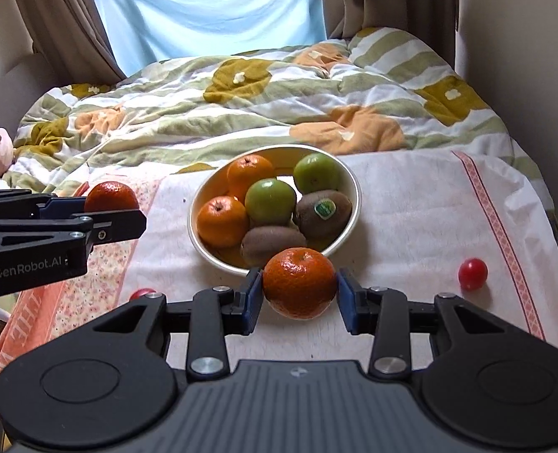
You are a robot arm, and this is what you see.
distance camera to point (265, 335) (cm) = 28.6
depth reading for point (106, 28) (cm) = 126.2
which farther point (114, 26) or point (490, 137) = point (114, 26)
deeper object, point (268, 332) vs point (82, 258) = point (268, 332)
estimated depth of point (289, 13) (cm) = 125.3
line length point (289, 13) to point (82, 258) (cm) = 154.5
